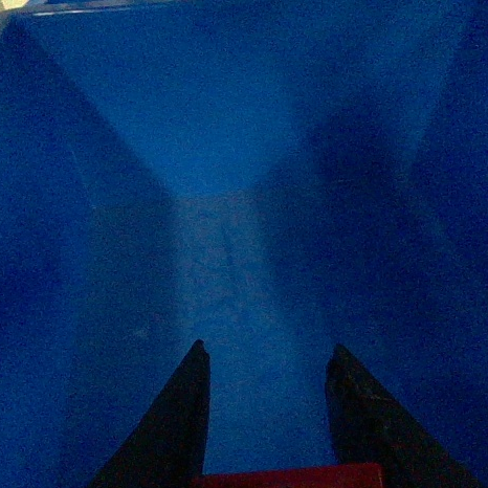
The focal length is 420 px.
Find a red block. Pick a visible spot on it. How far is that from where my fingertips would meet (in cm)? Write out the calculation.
Where the fingertips would meet: at (265, 356), depth ≈ 10.1 cm
Red block: at (289, 484), depth ≈ 6.5 cm
Ahead = object depth − fingertip depth = 6.5 − 10.1 = -3.6 cm
Right of the fingertips ≈ 0.1 cm
Down from the fingertips ≈ 1.2 cm
Total distance = √(ahead² + right² + down²) = √((-3.6)² + 0.1² + 1.2²) = 3.8 cm
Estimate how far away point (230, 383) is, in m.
0.276
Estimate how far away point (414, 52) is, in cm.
33.4
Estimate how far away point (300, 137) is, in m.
0.376
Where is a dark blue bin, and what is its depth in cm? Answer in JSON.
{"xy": [231, 157], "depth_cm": 38.0}
